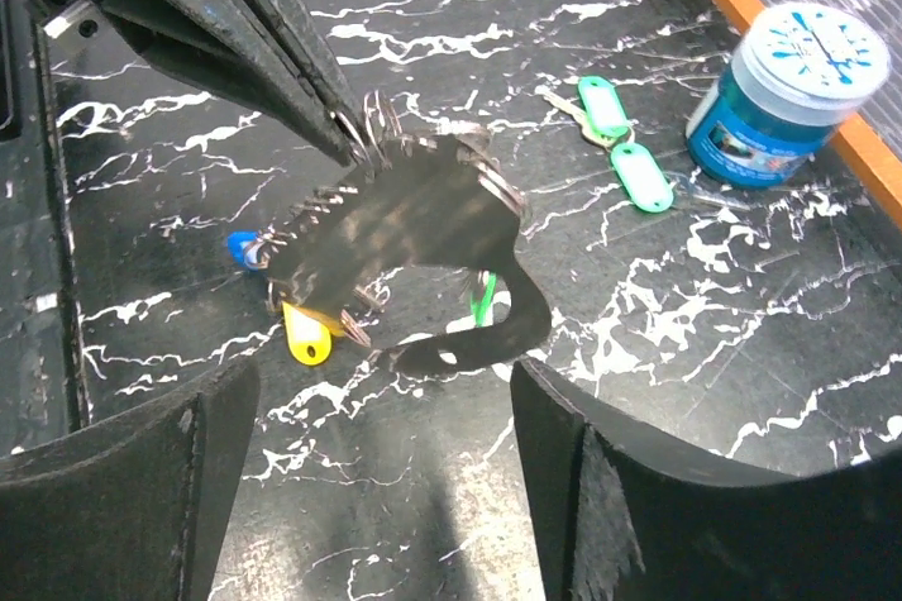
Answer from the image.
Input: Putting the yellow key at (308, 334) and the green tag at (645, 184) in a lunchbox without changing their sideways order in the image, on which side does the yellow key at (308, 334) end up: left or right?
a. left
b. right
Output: a
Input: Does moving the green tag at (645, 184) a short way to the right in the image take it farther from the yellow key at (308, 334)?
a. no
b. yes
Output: b
